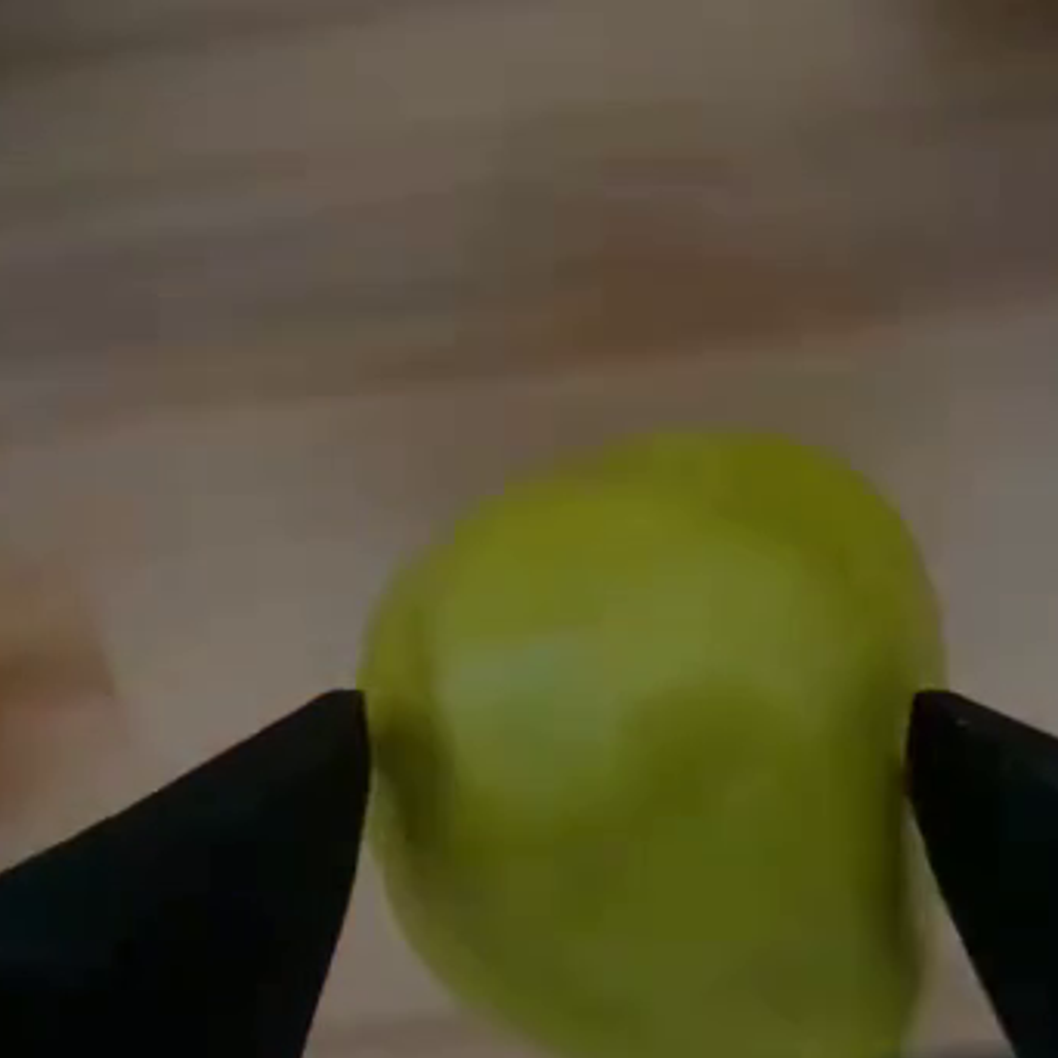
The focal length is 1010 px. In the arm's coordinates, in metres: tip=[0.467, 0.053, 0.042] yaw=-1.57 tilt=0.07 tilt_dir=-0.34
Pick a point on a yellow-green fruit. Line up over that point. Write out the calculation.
Yellow-green fruit: at (654, 645)
Where the gripper would land: (653, 741)
Offset right in the image ≈ -0.001 m
Offset up in the image ≈ 0.013 m
Image right, in the arm's axes = (cos(yaw), sin(yaw)) = (cos(-1.57), sin(-1.57)) = (0.001, -1.000)
Image up, in the arm's axes = (-sin(yaw), cos(yaw)) = (1.000, 0.001)
Move = offset right × image right + offset up × image up = -0.001 × (0.001, -1.000) + 0.013 × (1.000, 0.001) = (0.013, 0.001) m
New position = tip + move = (0.467, 0.053) + (0.013, 0.001) = (0.480, 0.054) m
Length of the move = √(0.013² + 0.001²) = 0.013 m
Lined up to begin with (within 0.02 m)? 0.013 < 0.02, so yes
